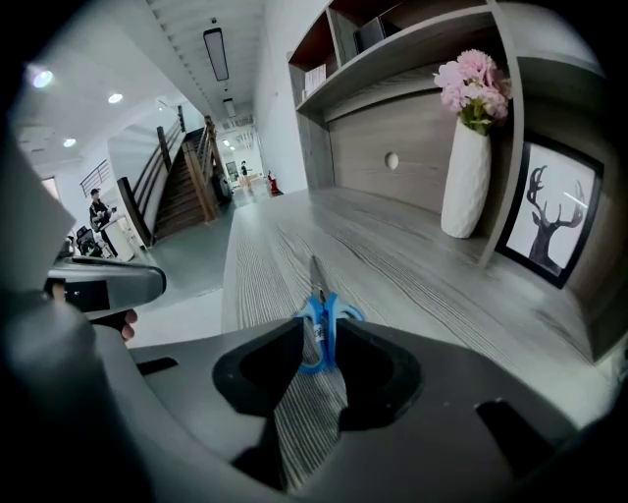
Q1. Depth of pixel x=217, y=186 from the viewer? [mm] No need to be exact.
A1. 2682 millimetres.

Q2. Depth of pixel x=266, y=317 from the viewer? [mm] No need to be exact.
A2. 143 millimetres.

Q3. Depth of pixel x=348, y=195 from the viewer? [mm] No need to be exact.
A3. 468 millimetres.

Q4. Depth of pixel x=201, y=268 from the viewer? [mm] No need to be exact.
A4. 1013 millimetres.

